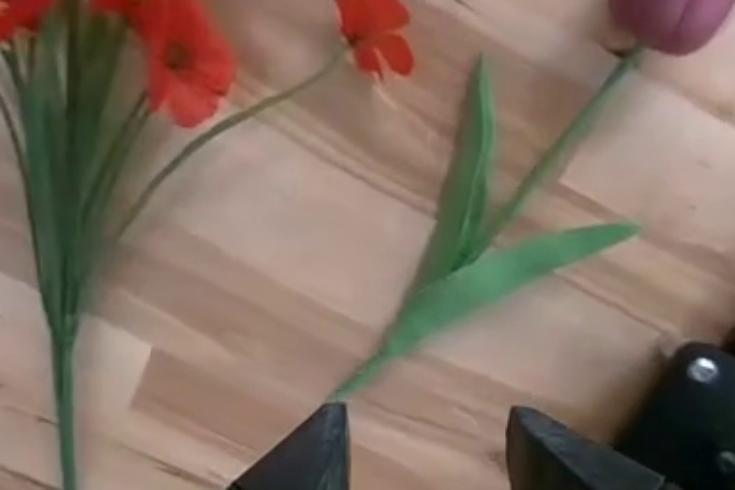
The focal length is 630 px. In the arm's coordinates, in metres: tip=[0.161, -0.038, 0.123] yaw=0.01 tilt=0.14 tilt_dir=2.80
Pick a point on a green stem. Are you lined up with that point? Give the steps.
Green stem: at (579, 128)
Spot straight below the gripper: (452, 267)
Error right in the image ~ 0.042 m
Error up in the image ~ 0.049 m
Image right, in the arm's axes = (cos(yaw), sin(yaw)) = (cos(0.01), sin(0.01)) = (1.000, 0.010)
Image up, in the arm's axes = (-sin(yaw), cos(yaw)) = (-0.010, 1.000)
Move = error right * image right + error up * image up = 0.042 * (1.000, 0.010) + 0.049 * (-0.010, 1.000) = (0.042, 0.049) m
Target = tip + move = (0.161, -0.038) + (0.042, 0.049) = (0.203, 0.011) m
Length of the move = sqrt(0.042**2 + 0.049**2) = 0.065 m
Lined up (within 0.02 m)? 0.065 >= 0.02, so no
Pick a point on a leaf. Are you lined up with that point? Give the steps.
Leaf: at (467, 184)
Spot straight below the gripper: (452, 267)
Error right in the image ~ 0.004 m
Error up in the image ~ 0.029 m
Image right, in the arm's axes = (cos(yaw), sin(yaw)) = (cos(0.01), sin(0.01)) = (1.000, 0.010)
Image up, in the arm's axes = (-sin(yaw), cos(yaw)) = (-0.010, 1.000)
Move = error right * image right + error up * image up = 0.004 * (1.000, 0.010) + 0.029 * (-0.010, 1.000) = (0.004, 0.029) m
Target = tip + move = (0.161, -0.038) + (0.004, 0.029) = (0.165, -0.009) m
Length of the move = sqrt(0.004**2 + 0.029**2) = 0.029 m
Lined up (within 0.02 m)? 0.029 >= 0.02, so no
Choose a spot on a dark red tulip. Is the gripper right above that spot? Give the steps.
Dark red tulip: at (668, 4)
Spot straight below the gripper: (452, 267)
Error right in the image ~ 0.060 m
Error up in the image ~ 0.083 m
Image right, in the arm's axes = (cos(yaw), sin(yaw)) = (cos(0.01), sin(0.01)) = (1.000, 0.010)
Image up, in the arm's axes = (-sin(yaw), cos(yaw)) = (-0.010, 1.000)
Move = error right * image right + error up * image up = 0.060 * (1.000, 0.010) + 0.083 * (-0.010, 1.000) = (0.059, 0.084) m
Target = tip + move = (0.161, -0.038) + (0.059, 0.084) = (0.220, 0.046) m
Length of the move = sqrt(0.059**2 + 0.084**2) = 0.103 m
Lined up (within 0.02 m)? 0.103 >= 0.02, so no
